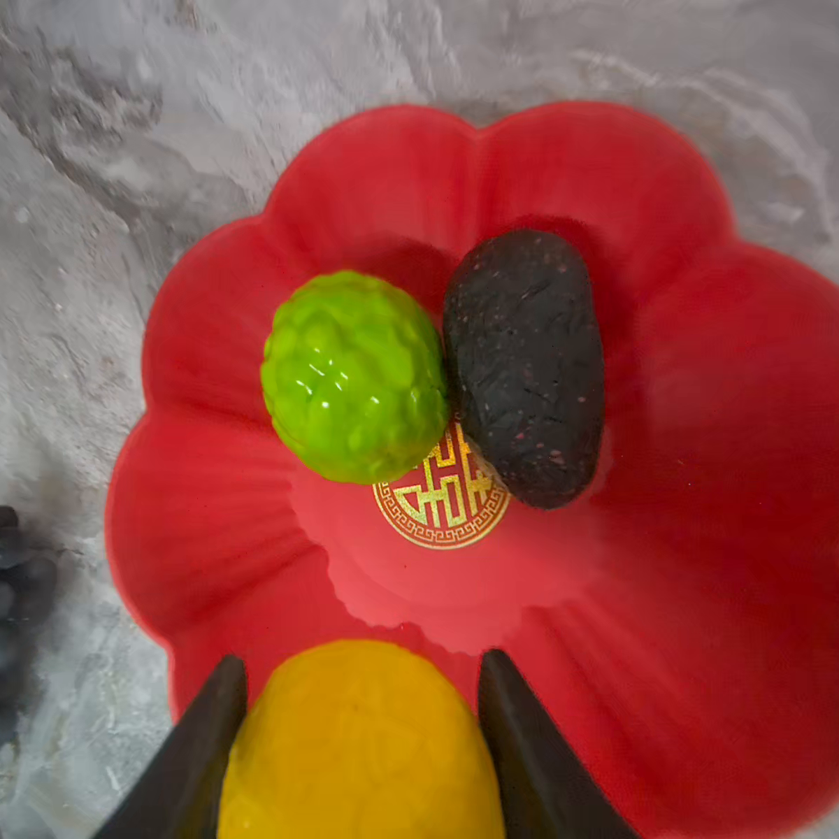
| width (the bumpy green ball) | 61 millimetres |
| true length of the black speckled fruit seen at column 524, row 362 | 87 millimetres |
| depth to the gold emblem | 200 millimetres |
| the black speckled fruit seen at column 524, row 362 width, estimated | 48 millimetres |
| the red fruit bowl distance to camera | 158 millimetres |
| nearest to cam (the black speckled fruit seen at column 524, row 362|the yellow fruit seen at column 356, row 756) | the yellow fruit |
